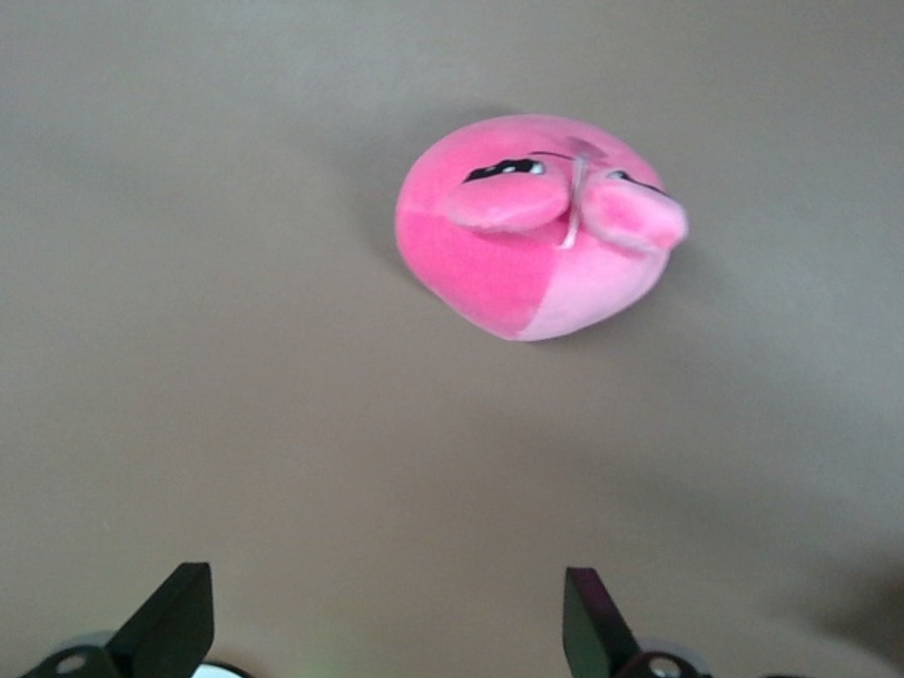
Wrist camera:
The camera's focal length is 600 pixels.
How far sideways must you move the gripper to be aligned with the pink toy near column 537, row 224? To be in line with the pink toy near column 537, row 224, the fingertips should slide 6.2 cm to the right.
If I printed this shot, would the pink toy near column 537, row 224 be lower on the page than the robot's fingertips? No.
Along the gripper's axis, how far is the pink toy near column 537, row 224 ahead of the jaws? In the pointing direction, the distance still to close between the jaws and the pink toy near column 537, row 224 is 13.1 cm.
